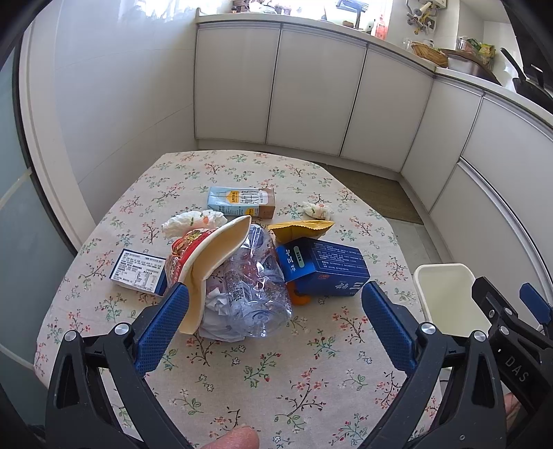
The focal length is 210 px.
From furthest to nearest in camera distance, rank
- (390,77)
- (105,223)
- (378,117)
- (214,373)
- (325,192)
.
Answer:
(378,117) → (390,77) → (325,192) → (105,223) → (214,373)

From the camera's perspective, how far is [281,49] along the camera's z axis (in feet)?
2.34

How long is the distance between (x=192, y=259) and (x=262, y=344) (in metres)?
0.14

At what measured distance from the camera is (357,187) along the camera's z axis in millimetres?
1030

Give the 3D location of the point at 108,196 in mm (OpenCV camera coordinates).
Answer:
(-497, -88, 485)

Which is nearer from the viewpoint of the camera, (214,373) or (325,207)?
(214,373)

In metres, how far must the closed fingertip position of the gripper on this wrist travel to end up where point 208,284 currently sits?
0.11

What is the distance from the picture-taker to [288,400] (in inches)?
7.09

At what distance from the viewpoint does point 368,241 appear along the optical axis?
0.38 meters

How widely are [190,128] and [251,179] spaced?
29.47 inches

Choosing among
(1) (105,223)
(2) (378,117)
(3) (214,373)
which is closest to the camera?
(3) (214,373)

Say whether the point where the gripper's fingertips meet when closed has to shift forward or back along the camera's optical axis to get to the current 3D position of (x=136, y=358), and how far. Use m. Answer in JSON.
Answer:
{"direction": "back", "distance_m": 0.076}

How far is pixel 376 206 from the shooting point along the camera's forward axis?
940 mm

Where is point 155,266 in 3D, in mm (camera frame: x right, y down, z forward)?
(-170, 57, 263)

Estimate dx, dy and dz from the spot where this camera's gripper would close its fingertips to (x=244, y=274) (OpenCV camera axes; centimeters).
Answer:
(-3.3, 1.5, 8.3)

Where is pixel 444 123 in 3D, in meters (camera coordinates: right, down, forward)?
(0.779, -0.473, 0.672)

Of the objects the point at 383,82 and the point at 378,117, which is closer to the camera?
the point at 383,82

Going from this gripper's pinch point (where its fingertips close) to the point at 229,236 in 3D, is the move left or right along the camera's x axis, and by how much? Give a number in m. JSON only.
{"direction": "left", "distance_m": 0.048}

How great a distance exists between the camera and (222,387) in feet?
0.60

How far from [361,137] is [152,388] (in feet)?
3.97

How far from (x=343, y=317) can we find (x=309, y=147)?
97.0cm

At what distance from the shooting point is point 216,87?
856 mm

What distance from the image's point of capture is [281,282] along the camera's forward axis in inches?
8.92

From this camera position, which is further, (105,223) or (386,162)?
(386,162)

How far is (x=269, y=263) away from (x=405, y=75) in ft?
3.66

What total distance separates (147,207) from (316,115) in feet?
2.90

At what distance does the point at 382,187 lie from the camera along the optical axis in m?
1.07
